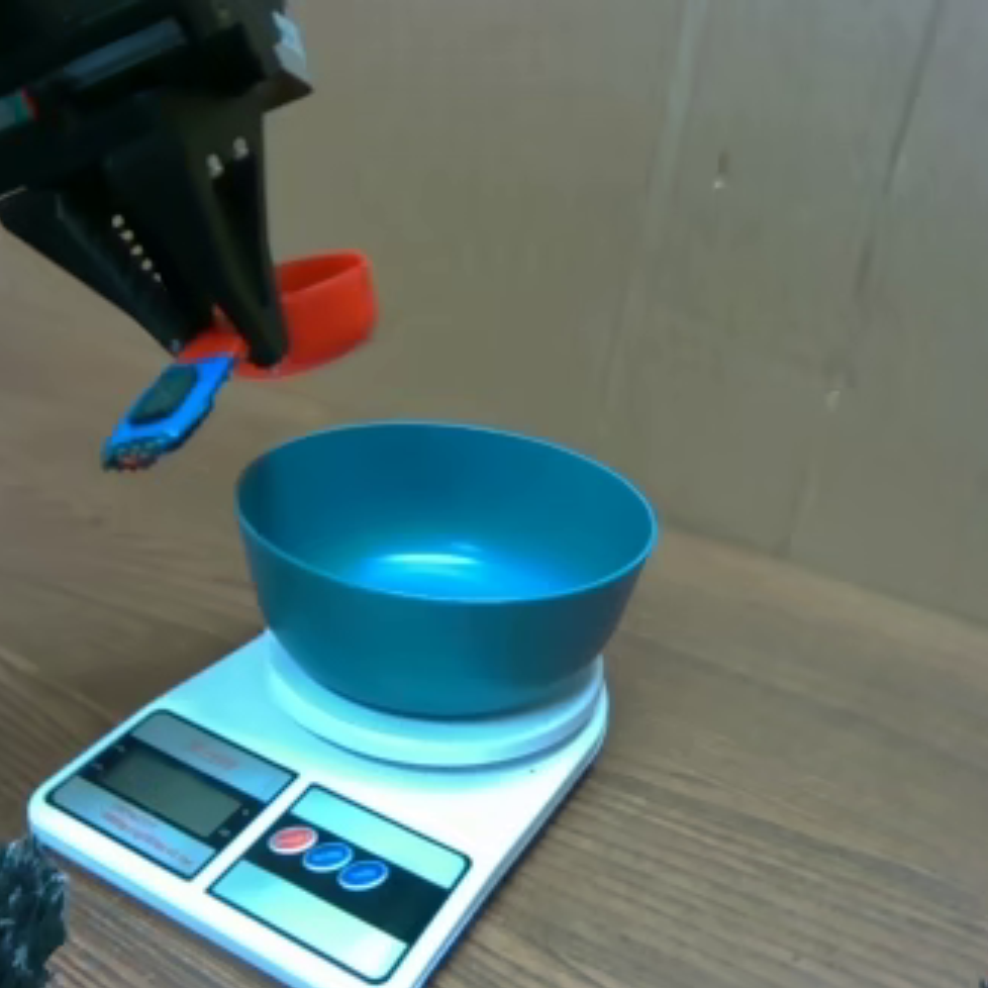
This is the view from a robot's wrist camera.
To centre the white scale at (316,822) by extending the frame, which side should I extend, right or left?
left

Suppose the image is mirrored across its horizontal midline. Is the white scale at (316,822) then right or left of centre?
left

